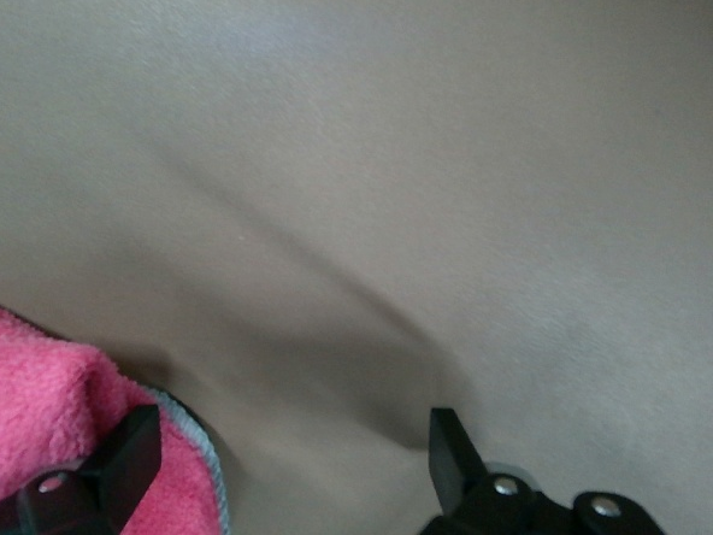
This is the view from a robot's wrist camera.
> Left or right of the gripper: the towel near (28, 413)?
Relative to the end effector, the towel near (28, 413) falls on the left.
> Going by the picture from the wrist, should the gripper shift up or shift down to point at the towel near (28, 413)?
To point right at the towel near (28, 413), the image-frame shift for the gripper is up.
> Estimate depth: the towel near (28, 413). Answer in centimetres. Round it.
Along the camera's viewing axis, the towel near (28, 413) is 11cm out.
